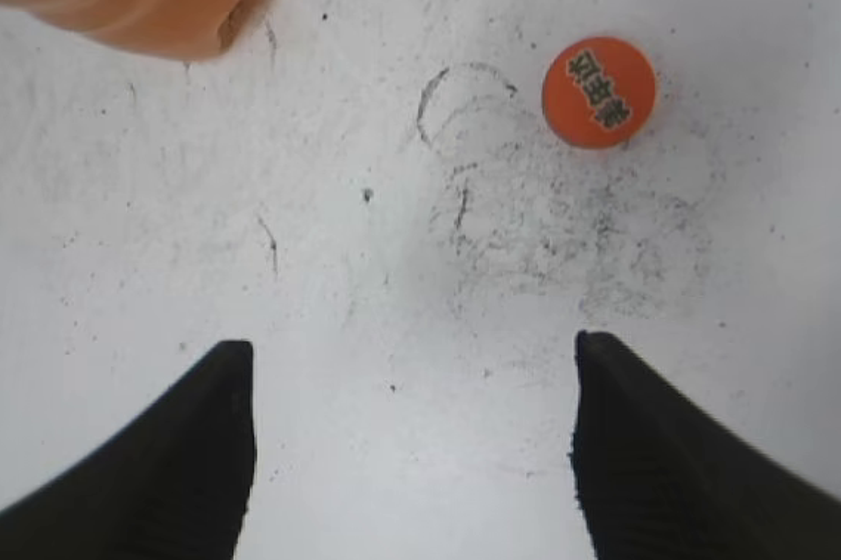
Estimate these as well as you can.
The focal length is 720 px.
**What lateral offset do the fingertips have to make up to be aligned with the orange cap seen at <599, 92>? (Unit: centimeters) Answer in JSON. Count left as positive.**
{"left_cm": -4.9}

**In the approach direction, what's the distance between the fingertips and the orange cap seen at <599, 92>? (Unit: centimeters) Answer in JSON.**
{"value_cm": 8.5}

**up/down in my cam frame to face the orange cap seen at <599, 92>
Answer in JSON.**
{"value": "up"}

